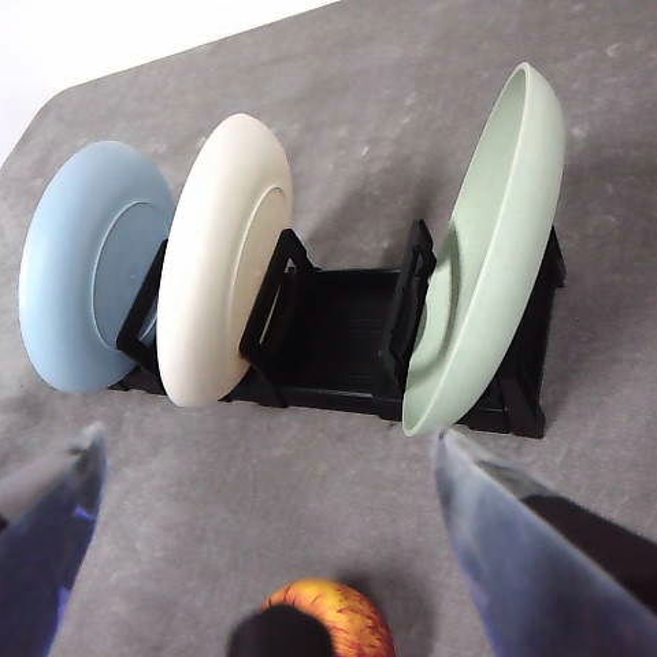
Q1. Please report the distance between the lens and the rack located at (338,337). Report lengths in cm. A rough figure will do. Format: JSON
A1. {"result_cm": 47}

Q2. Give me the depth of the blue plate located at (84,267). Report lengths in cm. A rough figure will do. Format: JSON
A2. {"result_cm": 42}

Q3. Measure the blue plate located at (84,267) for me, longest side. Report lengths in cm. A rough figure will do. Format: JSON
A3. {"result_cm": 18}

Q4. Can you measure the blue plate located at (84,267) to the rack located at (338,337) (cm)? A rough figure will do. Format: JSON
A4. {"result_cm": 19}

